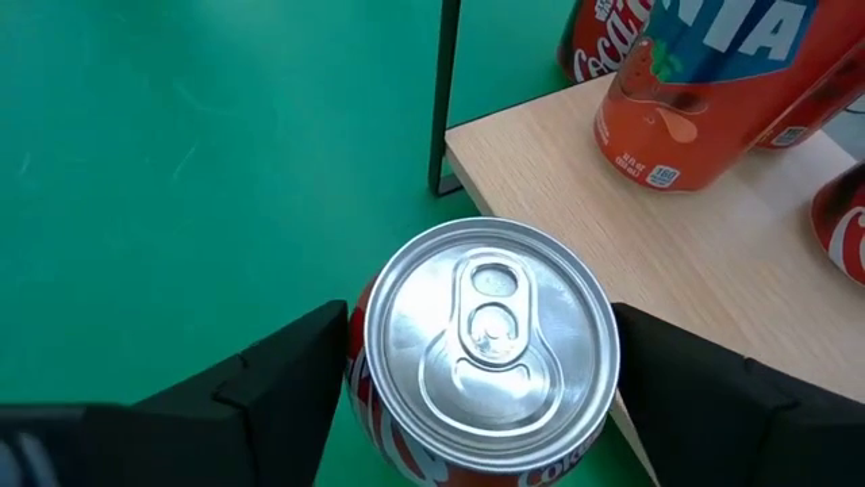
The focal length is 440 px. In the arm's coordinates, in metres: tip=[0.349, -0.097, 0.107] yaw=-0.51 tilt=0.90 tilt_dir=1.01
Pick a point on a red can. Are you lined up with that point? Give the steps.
Red can: pixel (484, 338)
Where the gripper would land if lowered straight down: (481, 319)
Error right in the picture ≈ -0.003 m
Error up in the picture ≈ -0.013 m
Picture right, in the arm's axes = (cos(yaw), sin(yaw)) = (cos(-0.51), sin(-0.51)) = (0.873, -0.488)
Picture up, in the arm's axes = (-sin(yaw), cos(yaw)) = (0.488, 0.873)
Move = error right × picture right + error up × picture up = -0.003 × (0.873, -0.488) + (-0.013) × (0.488, 0.873) = (-0.009, -0.010) m
Target = tip + move = (0.349, -0.097) + (-0.009, -0.010) = (0.340, -0.107) m
Distance to move = √((-0.009)² + (-0.010)²) = 0.013 m
Lined up (within 0.02 m)? 0.013 < 0.02, so yes
